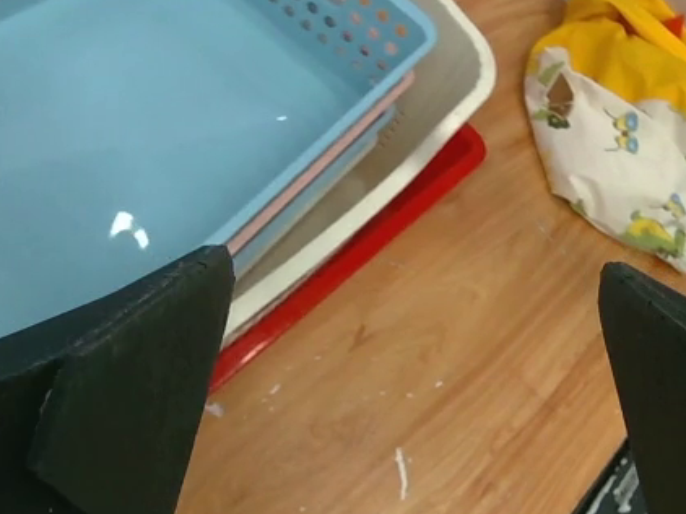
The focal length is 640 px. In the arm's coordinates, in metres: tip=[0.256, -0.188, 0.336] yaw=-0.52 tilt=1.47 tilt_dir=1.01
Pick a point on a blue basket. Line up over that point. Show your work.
Blue basket: at (129, 46)
Spot straight below the gripper: (235, 477)
Gap right in the picture ≈ -0.120 m
Gap up in the picture ≈ 0.217 m
Picture right, in the arm's axes = (cos(yaw), sin(yaw)) = (cos(-0.52), sin(-0.52)) = (0.868, -0.497)
Picture up, in the arm's axes = (-sin(yaw), cos(yaw)) = (0.497, 0.868)
Move = gap right · picture right + gap up · picture up = -0.120 · (0.868, -0.497) + 0.217 · (0.497, 0.868) = (0.004, 0.248) m
Target = tip + move = (0.256, -0.188) + (0.004, 0.248) = (0.260, 0.060) m
Distance to move = √(0.004² + 0.248²) = 0.248 m
Lined up to begin with (within 0.02 m)? 0.248 ≥ 0.02, so no
